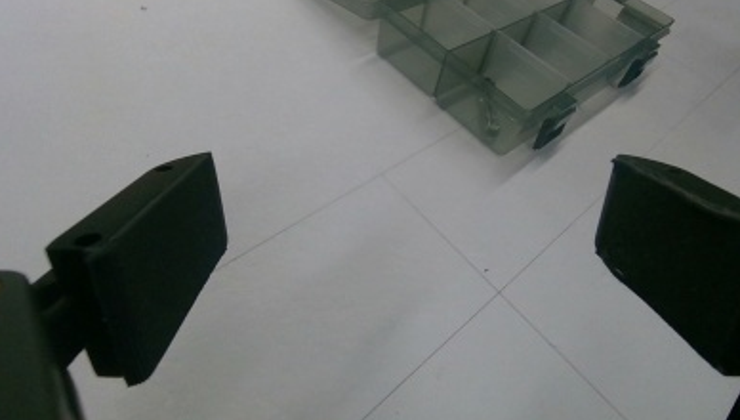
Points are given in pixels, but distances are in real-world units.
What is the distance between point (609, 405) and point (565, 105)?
0.166 meters

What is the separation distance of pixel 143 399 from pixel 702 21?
0.560 m

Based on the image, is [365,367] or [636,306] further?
[636,306]

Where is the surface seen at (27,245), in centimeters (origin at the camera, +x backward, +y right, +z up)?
(-19.5, -15.8, -1.6)

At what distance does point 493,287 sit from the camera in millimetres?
210

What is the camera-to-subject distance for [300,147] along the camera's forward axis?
0.815 feet

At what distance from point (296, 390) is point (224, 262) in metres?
0.070

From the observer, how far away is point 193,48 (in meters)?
0.288

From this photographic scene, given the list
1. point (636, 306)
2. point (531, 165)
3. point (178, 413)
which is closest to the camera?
point (178, 413)

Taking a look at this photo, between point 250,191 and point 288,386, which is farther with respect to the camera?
point 250,191

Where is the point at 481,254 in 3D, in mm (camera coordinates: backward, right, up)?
(-221, 60, -24)

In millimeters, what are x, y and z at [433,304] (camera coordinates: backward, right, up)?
(-201, 31, -46)

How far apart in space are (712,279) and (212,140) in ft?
0.779

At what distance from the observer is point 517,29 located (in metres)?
0.288

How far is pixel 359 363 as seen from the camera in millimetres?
182

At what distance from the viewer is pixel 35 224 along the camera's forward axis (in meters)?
0.201

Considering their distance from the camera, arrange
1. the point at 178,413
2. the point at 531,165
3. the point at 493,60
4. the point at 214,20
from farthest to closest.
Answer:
the point at 214,20, the point at 493,60, the point at 531,165, the point at 178,413

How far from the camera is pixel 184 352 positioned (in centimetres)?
17.7

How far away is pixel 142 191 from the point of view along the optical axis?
0.250ft

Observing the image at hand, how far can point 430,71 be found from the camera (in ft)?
0.895

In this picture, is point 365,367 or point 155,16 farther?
point 155,16

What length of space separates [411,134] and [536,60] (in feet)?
0.304

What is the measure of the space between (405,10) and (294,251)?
0.722ft
